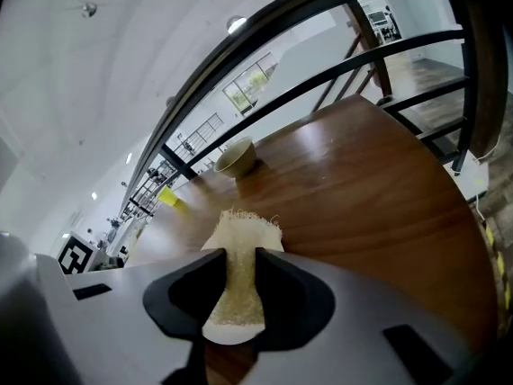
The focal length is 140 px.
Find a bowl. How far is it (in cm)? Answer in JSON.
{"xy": [236, 161], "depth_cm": 26.9}
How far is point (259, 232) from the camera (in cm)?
11.4
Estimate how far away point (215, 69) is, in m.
0.333
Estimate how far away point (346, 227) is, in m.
0.111
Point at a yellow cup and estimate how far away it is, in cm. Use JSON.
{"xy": [166, 194], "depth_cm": 53.8}
